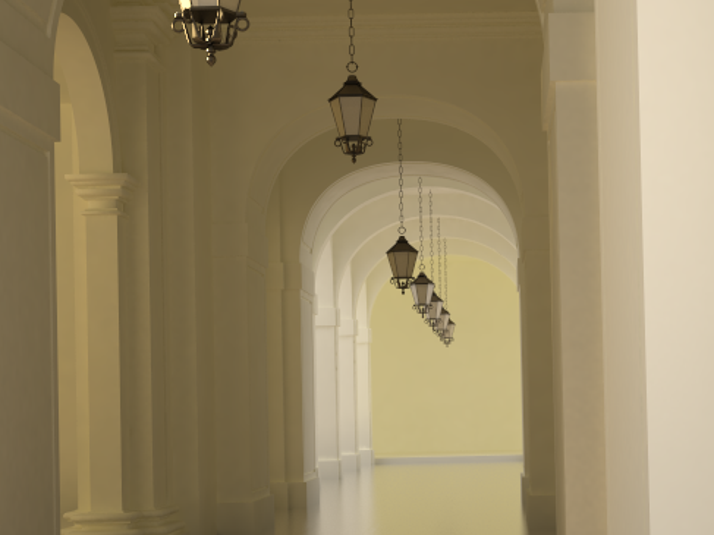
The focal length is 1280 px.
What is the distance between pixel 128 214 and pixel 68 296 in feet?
22.6

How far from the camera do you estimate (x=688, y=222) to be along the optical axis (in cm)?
342

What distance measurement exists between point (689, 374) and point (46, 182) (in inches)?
276

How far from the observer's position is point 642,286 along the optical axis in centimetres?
344

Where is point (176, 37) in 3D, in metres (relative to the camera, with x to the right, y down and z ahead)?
(-2.14, -2.75, 16.21)

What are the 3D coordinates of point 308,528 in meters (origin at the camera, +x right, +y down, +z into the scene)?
(-0.65, 3.49, 17.12)

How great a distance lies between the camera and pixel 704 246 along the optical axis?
3.41 meters

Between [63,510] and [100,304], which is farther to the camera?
[63,510]

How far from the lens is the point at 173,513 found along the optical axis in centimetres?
1535

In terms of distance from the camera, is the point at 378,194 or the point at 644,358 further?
the point at 378,194

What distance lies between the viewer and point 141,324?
15070 mm

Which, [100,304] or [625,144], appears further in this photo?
[100,304]

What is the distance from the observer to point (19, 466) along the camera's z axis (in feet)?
28.9

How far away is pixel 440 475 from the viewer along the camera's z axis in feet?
97.9

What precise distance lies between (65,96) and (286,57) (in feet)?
19.1

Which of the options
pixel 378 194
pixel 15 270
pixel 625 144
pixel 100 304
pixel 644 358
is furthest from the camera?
pixel 378 194

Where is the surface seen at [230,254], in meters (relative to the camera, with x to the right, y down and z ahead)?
(-1.59, -0.15, 16.83)

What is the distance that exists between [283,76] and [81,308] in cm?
411

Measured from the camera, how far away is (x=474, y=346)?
141ft

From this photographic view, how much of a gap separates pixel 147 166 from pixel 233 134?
2031 millimetres

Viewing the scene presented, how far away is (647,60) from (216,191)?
13.7 meters

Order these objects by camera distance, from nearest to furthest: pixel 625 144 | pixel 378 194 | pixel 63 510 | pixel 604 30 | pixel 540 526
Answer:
1. pixel 625 144
2. pixel 604 30
3. pixel 540 526
4. pixel 63 510
5. pixel 378 194

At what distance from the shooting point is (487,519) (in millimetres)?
17564
